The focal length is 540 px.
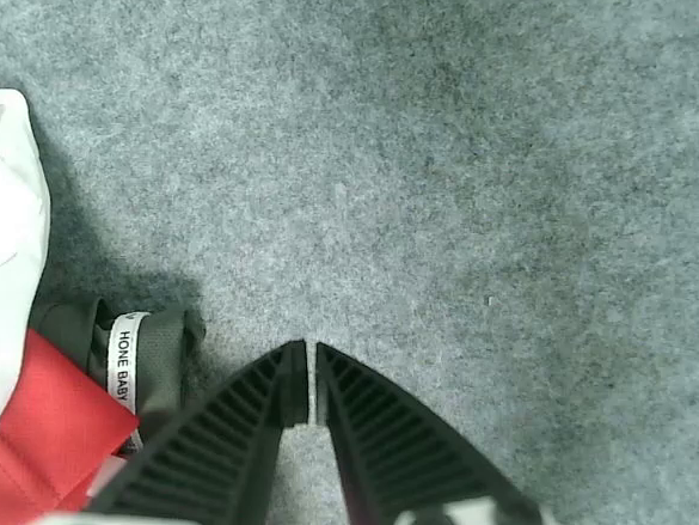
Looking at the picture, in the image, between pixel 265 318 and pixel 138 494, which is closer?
pixel 138 494

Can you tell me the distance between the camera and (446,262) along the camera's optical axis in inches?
8.40

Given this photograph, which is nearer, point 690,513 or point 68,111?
point 68,111

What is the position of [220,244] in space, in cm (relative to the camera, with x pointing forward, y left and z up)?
(20.7, 5.0, 0.7)

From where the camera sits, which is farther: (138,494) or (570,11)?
(570,11)

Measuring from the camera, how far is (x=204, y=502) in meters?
0.084

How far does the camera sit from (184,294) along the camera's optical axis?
0.215 metres

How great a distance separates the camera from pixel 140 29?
175mm

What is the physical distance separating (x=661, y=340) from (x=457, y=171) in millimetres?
115

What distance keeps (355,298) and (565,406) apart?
108 millimetres

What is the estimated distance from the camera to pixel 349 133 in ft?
0.626

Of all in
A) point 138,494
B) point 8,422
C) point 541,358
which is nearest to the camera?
point 138,494

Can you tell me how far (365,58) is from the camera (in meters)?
0.180

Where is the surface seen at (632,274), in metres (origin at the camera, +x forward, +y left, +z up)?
(0.216, -0.110, -0.005)

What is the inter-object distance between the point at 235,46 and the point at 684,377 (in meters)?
0.226

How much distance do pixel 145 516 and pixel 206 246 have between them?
0.137 meters

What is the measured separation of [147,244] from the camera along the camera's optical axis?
206 millimetres

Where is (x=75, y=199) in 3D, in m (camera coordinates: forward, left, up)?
(0.197, 0.101, 0.023)

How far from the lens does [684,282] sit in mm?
218

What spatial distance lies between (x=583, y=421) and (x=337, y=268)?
134mm

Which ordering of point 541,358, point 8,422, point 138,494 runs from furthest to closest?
point 541,358 → point 8,422 → point 138,494

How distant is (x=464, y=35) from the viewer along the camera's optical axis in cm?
17.8
